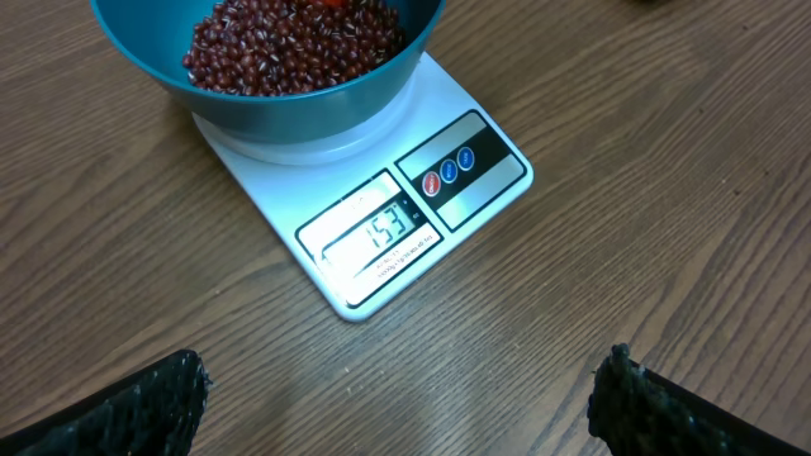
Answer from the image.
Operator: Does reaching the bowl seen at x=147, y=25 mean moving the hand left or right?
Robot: Left.
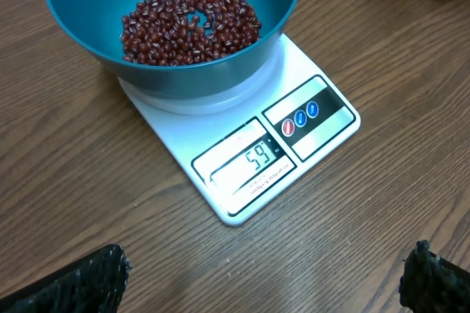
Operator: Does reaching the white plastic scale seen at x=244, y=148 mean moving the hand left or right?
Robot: Left.
